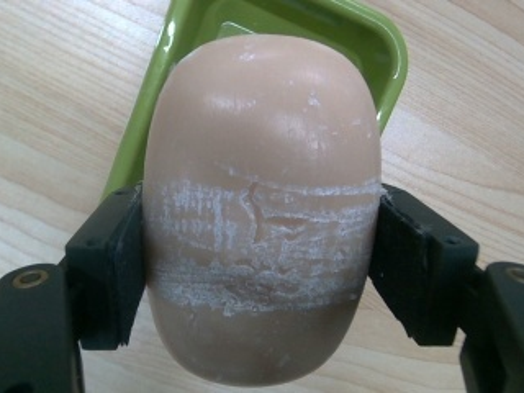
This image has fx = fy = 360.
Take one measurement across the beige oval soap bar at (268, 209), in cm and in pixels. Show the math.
Real size ≈ 5.2 cm
Edges: (144, 209), (375, 209)
Size in pixels = 375 - 144 = 231 px
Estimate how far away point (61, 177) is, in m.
0.165
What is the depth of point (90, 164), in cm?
16.3
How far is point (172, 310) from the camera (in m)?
0.080
